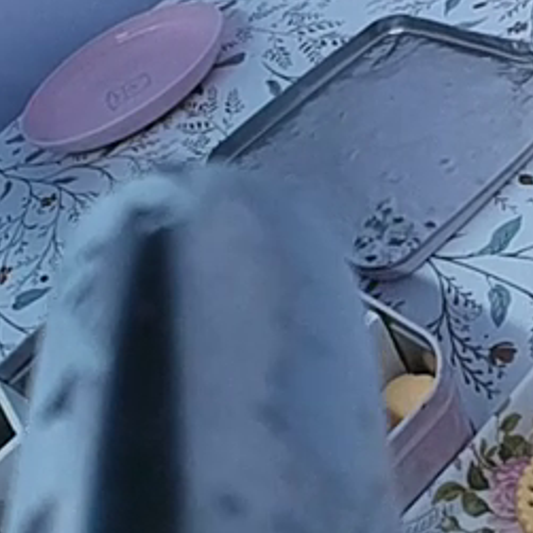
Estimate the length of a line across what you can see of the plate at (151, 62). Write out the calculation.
Physical size: about 19.3 cm
Edges: (28, 137), (221, 22)
Apparent size = sqrt((221 - 28)^2 + (137 - 22)^2) = 225 px
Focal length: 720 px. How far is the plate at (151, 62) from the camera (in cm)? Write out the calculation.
Depth = focal length * physical size / apparent size = 720 * 19.3 / 225 = 61.8 cm
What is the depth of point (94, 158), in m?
0.563
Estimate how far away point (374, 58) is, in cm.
47.7
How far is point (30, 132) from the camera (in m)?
0.602
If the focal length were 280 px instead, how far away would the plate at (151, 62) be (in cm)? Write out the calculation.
Depth = focal length * physical size / apparent size = 280 * 19.3 / 225 = 24.0 cm
